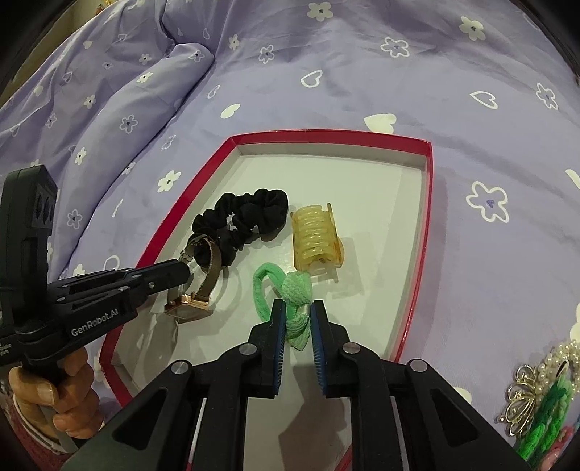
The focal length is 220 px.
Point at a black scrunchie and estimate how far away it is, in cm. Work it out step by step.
Position in the image: (264, 210)
Edges: (213, 240), (281, 190)
Size in the image = √((281 − 213)² + (240 − 190)²) = 84 px
Real size ≈ 6.6 cm
Depth = focal length × real size ÷ size in the image = 220 × 6.6 ÷ 84 = 17.3 cm
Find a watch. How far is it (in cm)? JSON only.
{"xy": [192, 306], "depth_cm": 13.6}
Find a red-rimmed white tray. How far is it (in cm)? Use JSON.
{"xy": [375, 179], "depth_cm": 16.8}
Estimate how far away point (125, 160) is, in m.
0.374
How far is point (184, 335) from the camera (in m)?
0.151
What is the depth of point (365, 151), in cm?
17.6
